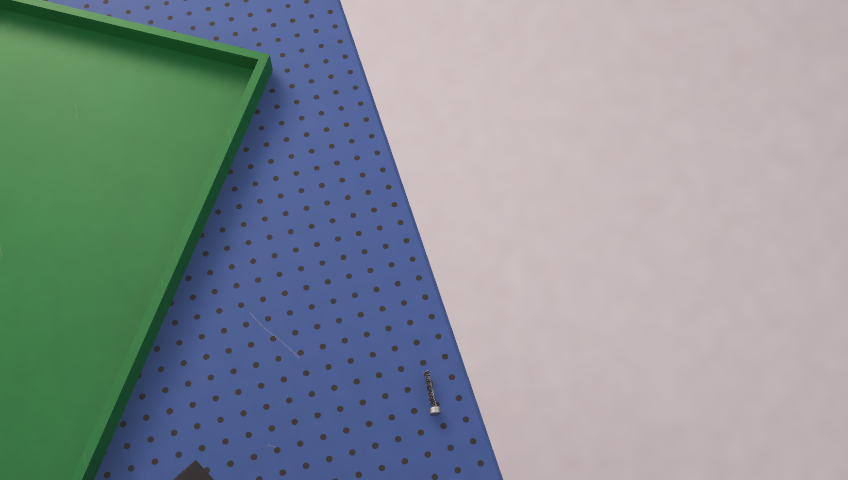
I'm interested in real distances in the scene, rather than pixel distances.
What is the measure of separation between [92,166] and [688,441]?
0.92 m

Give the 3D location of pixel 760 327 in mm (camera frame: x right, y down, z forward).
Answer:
(419, 109, 1411)

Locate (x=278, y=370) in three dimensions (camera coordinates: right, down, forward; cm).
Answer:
(-7.2, 6.5, 56.3)

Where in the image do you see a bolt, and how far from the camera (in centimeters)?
(434, 407), 54.8 centimeters

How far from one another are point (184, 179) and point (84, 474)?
0.17 m

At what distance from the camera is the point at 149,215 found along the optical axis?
0.60 metres

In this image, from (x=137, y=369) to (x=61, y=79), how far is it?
0.19 meters

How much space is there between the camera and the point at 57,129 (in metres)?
0.63

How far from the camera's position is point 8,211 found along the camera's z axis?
60.2 centimetres

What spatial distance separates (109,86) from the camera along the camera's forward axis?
640 millimetres

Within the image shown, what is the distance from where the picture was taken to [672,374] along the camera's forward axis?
138.2 cm

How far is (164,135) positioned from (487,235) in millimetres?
879

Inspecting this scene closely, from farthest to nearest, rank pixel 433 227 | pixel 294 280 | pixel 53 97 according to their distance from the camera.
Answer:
pixel 433 227
pixel 53 97
pixel 294 280

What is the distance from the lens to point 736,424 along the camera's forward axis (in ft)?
4.43

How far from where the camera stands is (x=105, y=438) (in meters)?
0.54

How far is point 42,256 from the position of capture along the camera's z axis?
0.59 metres

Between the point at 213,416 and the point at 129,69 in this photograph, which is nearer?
the point at 213,416
